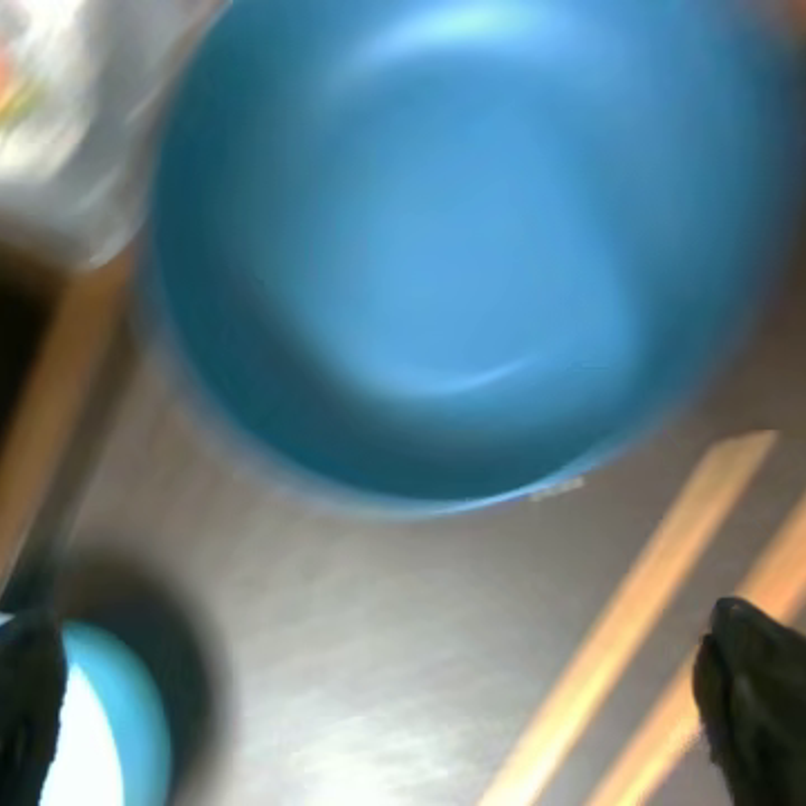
Prompt: To point the jaws dead-on at the light blue bowl near column 478, row 186, how much should they move horizontally and vertically in the gripper's frame?
Response: 1.5 inches right, 1.2 inches up

Prompt: What's the z-distance of the light blue bowl near column 478, row 186 from the camera?
Response: 10.5 inches

